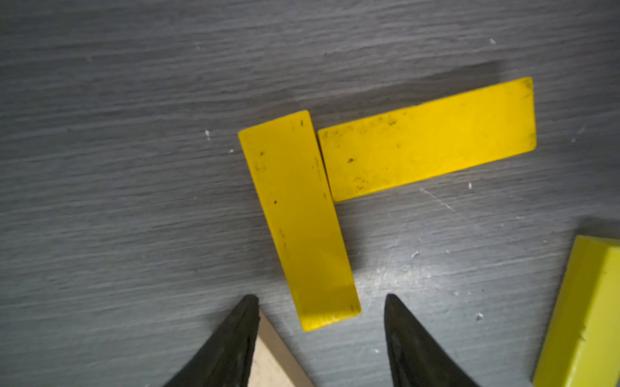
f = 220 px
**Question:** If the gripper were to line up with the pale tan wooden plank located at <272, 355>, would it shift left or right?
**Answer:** left

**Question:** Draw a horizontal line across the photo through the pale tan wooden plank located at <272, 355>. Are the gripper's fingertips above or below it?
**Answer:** above

